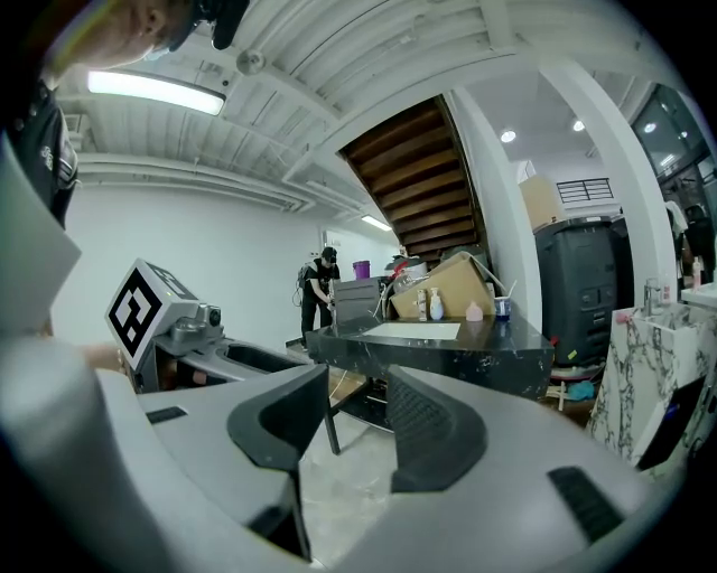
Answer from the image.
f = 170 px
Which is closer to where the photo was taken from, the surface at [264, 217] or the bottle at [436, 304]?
The bottle at [436, 304].
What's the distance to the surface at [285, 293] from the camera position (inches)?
About 100.4 inches.
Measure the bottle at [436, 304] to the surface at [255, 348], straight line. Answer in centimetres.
About 87.1 centimetres.
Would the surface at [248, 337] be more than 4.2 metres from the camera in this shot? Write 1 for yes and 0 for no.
0
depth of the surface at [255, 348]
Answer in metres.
About 0.172 metres.
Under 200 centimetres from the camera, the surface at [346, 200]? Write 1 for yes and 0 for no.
0
